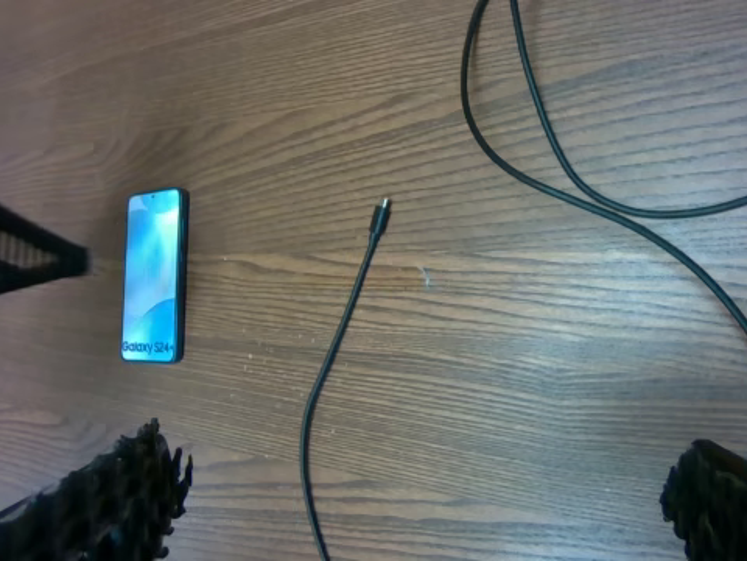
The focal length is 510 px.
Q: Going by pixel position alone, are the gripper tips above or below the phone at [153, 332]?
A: below
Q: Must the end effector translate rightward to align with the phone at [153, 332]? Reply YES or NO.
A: NO
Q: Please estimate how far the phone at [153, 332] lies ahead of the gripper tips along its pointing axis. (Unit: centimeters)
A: 31.6
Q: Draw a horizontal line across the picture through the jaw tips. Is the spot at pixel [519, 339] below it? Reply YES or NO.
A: NO
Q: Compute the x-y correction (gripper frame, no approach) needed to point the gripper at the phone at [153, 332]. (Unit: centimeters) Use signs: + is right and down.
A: -25.7, 16.0
